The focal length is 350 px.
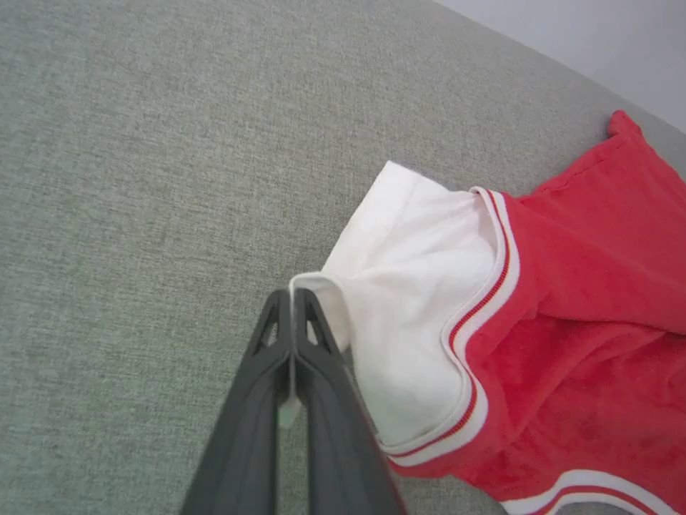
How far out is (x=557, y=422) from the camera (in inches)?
7.22

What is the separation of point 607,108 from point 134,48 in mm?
411

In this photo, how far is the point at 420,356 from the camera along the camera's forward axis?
0.140 meters

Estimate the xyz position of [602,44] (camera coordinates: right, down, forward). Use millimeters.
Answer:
(394, -323, 552)

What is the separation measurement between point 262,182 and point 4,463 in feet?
0.445

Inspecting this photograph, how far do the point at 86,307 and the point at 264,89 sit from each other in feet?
0.437

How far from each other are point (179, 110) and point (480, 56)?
263 mm

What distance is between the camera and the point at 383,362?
13.3 cm

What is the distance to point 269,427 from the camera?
6.2cm

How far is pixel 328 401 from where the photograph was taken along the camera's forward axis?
2.62 inches

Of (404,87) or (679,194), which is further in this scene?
(679,194)

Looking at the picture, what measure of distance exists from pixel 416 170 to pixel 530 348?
107mm

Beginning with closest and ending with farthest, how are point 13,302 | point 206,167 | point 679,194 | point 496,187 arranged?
1. point 13,302
2. point 206,167
3. point 496,187
4. point 679,194

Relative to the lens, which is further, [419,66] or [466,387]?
[419,66]

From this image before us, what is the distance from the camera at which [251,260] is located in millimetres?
145

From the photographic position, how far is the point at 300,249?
0.154 m

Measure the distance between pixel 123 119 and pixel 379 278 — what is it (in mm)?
130

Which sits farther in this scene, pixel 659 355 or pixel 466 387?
pixel 659 355

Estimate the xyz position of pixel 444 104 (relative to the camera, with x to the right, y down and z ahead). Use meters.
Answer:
(0.066, -0.100, 0.236)

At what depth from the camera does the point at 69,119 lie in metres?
0.134

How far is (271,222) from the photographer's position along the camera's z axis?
6.02 inches

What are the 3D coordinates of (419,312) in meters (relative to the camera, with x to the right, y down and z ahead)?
(0.031, 0.023, 0.150)

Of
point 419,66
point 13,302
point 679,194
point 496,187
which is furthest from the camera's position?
point 679,194
